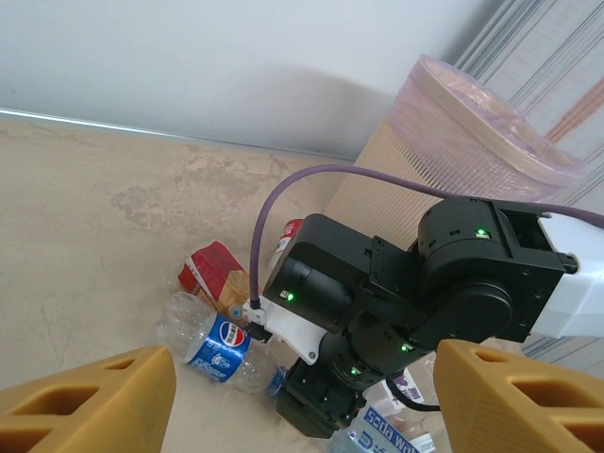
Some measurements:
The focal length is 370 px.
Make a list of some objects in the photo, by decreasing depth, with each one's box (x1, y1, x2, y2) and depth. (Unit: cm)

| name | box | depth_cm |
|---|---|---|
| red snack bag | [178, 242, 249, 324] | 40.0 |
| clear soda water bottle | [154, 292, 286, 394] | 33.9 |

